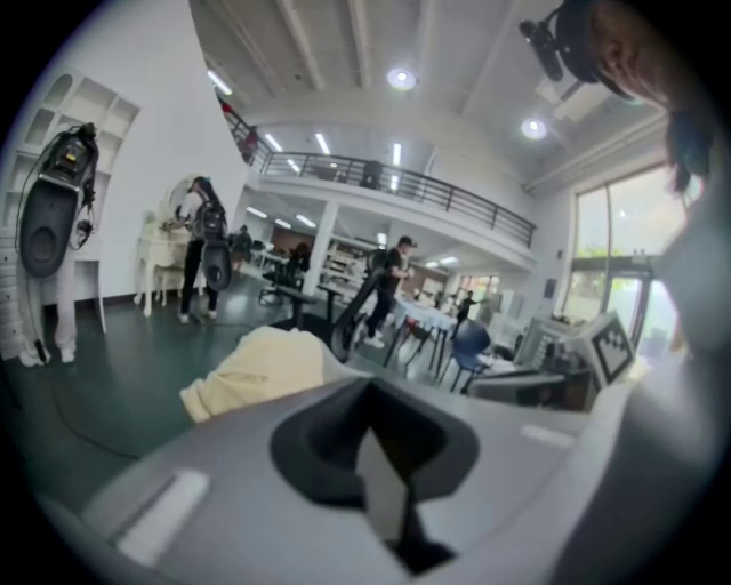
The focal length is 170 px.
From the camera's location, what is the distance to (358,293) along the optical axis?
2.999 feet

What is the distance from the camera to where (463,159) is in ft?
11.400

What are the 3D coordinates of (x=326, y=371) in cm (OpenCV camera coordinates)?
(-10.9, 21.3, 43.1)

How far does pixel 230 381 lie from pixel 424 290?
6.437 m

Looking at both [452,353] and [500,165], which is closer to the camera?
[452,353]

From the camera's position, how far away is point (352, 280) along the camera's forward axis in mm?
4627

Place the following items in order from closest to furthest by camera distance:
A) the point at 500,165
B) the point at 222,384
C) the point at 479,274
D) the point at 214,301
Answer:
the point at 222,384, the point at 214,301, the point at 500,165, the point at 479,274

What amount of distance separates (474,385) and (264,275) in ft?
9.955

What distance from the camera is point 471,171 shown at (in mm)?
3482

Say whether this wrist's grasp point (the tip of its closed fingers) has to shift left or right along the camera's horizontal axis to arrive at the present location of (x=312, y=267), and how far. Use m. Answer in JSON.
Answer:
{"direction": "left", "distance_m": 1.220}

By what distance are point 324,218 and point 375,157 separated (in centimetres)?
296.2

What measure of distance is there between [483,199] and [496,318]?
2.979 meters

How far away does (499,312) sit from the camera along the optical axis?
3796mm

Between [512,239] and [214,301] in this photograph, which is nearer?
[214,301]

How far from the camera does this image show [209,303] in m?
1.477

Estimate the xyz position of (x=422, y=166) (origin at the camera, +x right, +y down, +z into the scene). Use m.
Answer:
(1.662, -3.809, 4.363)

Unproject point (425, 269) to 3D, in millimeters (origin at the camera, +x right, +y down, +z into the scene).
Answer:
(2162, -867, 6113)

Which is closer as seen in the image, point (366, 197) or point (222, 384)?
point (222, 384)

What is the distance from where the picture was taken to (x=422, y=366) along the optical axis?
2.082 m

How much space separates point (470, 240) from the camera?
3.434 metres

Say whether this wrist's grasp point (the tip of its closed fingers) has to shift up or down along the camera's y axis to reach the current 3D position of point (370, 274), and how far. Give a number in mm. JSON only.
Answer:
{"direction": "up", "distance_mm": 145}

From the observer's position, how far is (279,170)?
3705 mm

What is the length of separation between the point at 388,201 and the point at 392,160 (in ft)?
7.836

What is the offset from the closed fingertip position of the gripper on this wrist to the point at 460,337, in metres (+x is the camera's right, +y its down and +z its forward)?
(0.996, 0.429, 1.562)

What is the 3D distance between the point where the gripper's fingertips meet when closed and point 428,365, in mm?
2392

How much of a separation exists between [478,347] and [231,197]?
377.4 centimetres

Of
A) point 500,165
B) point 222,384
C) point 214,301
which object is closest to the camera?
point 222,384
